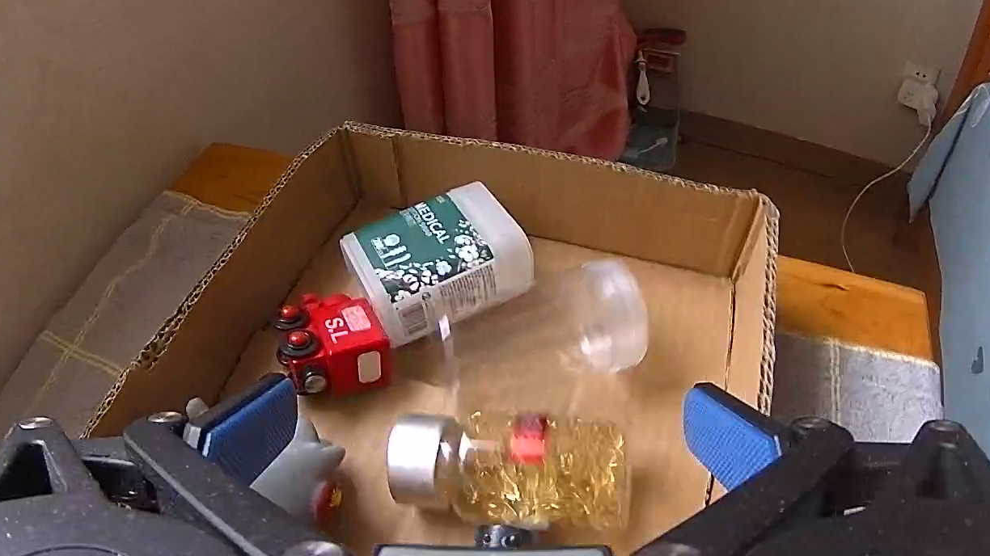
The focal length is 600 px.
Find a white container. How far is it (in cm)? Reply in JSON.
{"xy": [456, 256], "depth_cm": 28.9}
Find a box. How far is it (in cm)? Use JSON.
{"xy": [699, 249], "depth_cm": 32.3}
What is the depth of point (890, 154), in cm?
115.5
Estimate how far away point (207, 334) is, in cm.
26.6
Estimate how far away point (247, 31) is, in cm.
48.1
